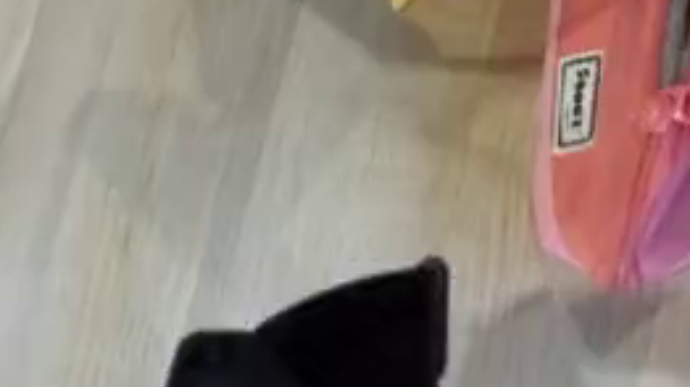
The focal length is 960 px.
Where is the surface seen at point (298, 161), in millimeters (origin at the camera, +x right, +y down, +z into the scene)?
(-20, -14, 429)

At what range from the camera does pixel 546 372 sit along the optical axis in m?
0.374

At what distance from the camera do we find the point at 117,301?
44.7cm

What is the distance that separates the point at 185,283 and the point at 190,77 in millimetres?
95

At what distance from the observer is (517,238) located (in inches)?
15.31

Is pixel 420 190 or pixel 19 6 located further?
pixel 19 6

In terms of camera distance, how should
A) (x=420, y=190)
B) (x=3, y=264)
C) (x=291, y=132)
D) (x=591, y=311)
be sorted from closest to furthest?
(x=591, y=311) → (x=420, y=190) → (x=291, y=132) → (x=3, y=264)

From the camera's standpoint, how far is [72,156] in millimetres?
470

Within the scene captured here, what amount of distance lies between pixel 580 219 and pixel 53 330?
0.256 meters

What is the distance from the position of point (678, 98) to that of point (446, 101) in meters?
0.133

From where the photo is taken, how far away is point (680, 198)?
0.317m

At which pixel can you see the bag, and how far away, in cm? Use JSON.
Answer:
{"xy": [683, 17], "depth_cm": 30.3}

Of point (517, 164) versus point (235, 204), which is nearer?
point (517, 164)

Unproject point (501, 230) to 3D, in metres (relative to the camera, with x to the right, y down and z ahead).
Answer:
(0.065, 0.015, 0.392)

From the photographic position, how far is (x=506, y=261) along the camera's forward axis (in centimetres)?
38.8

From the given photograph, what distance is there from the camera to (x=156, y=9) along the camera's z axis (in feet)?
1.543

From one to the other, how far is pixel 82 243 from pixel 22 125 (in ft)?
0.229

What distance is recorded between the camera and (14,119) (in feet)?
1.594
